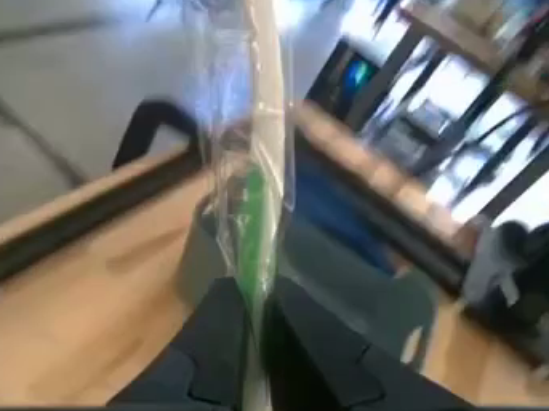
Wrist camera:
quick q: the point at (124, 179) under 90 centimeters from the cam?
yes

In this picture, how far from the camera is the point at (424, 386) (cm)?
Depth: 6.5 centimeters.

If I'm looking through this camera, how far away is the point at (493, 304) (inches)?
The camera is 23.6 inches from the point at (493, 304).

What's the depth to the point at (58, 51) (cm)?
Looks like 219.2 centimeters.

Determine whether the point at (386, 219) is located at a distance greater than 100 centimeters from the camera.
no

